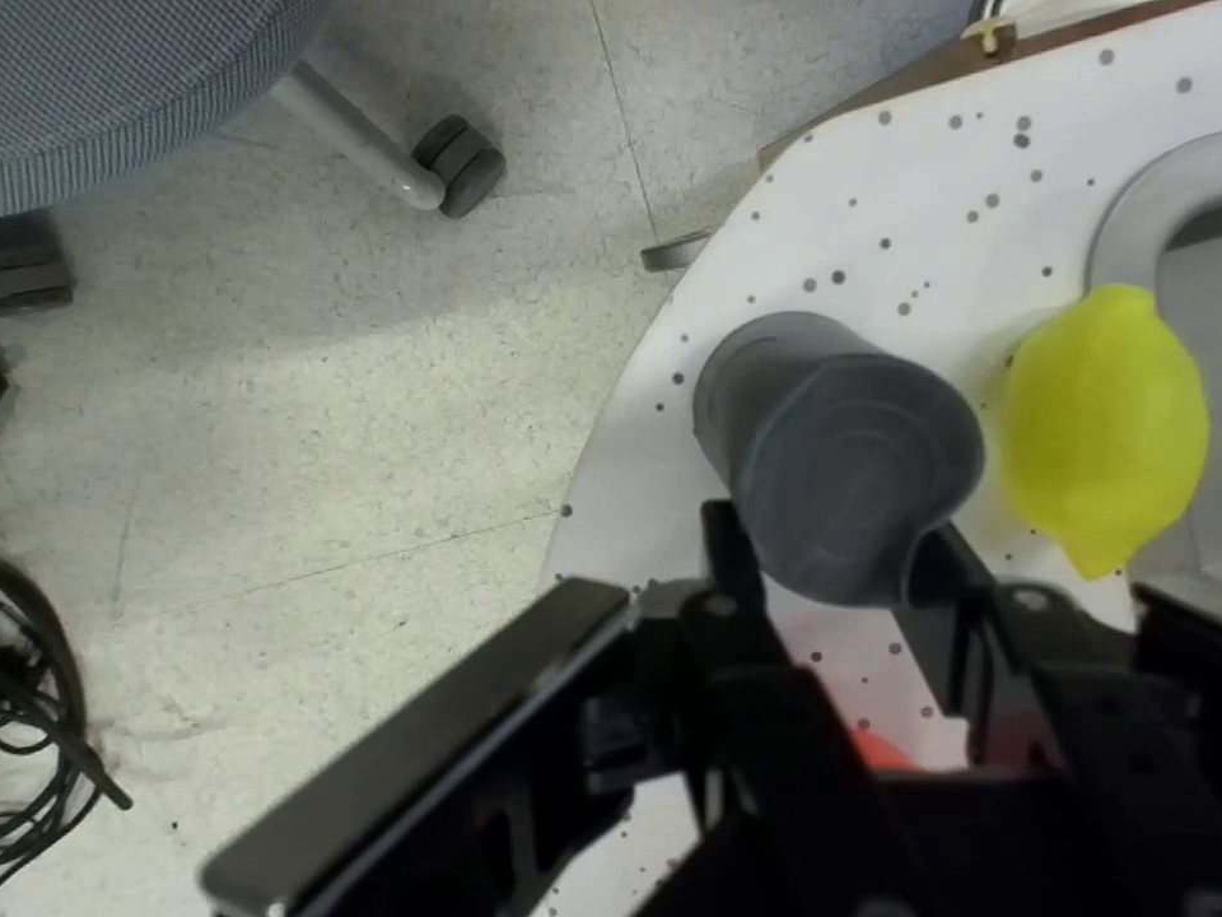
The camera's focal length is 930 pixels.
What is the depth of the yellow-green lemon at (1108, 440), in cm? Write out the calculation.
Actual span ≈ 4.7 cm
Opposite edges: (1033, 329), (1167, 526)
Apparent span = √((1167 - 1033)² + (526 - 329)²) = 238 px
Depth = focal length × actual span / apparent span = 930 × 4.7 / 238 = 18.4 cm
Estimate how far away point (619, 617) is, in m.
0.121
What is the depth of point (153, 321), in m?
0.802
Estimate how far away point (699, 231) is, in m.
0.765
